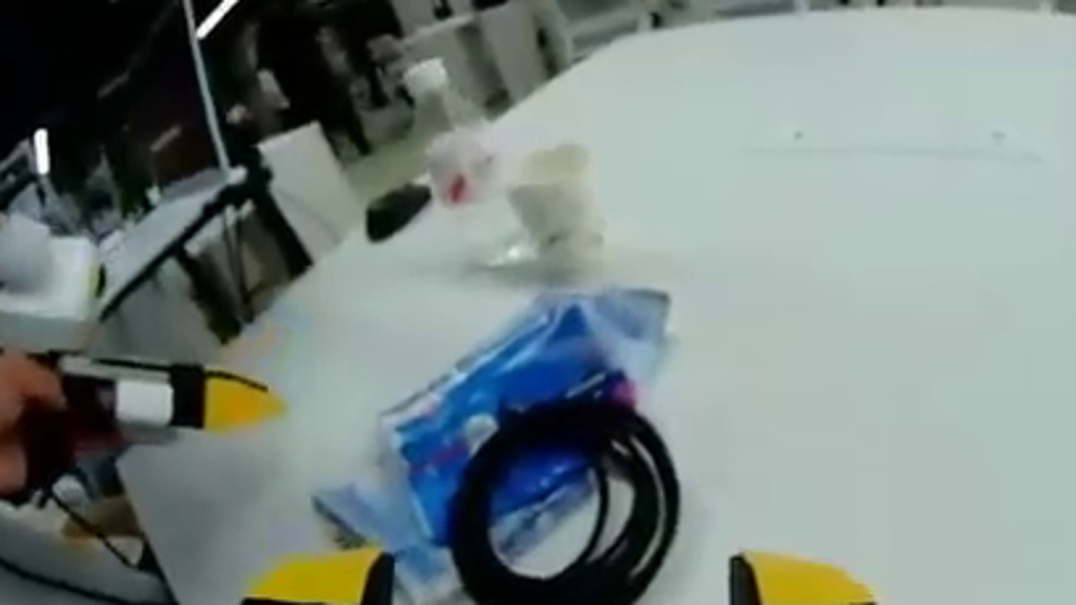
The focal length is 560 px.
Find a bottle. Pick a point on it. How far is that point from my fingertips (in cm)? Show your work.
Where the fingertips would meet: pixel (594, 524), depth ≈ 12.8 cm
Bottle: pixel (464, 182), depth ≈ 42.3 cm
Ahead = object depth − fingertip depth = 42.3 − 12.8 = 29.5 cm
Right of the fingertips ≈ -7.6 cm
Down from the fingertips ≈ -14.4 cm
Total distance = √(ahead² + right² + down²) = √(29.5² + (-7.6)² + (-14.4)²) = 33.7 cm
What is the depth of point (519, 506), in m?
0.254
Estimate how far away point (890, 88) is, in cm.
49.4
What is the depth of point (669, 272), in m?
0.377
